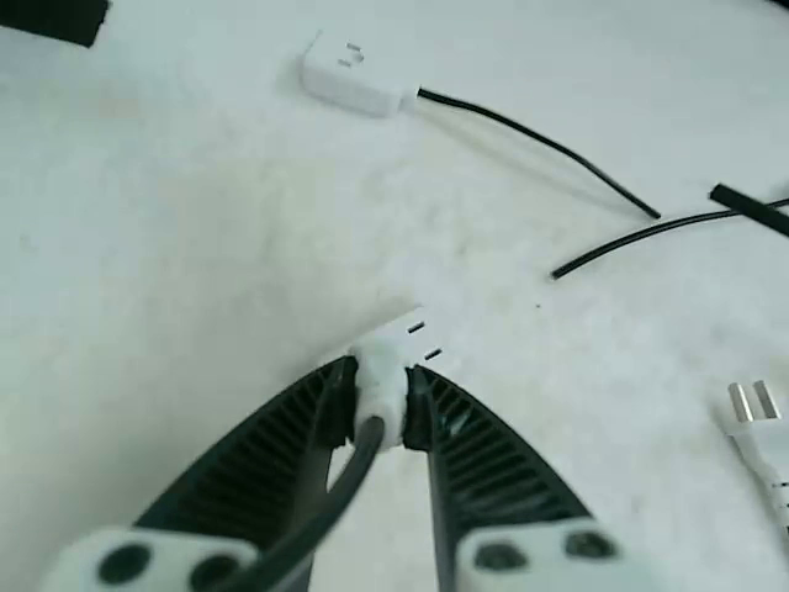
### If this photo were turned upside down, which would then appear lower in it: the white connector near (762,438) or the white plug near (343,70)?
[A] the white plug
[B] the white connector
A

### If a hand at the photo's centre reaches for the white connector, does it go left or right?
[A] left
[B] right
B

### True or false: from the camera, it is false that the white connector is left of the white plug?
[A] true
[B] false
A

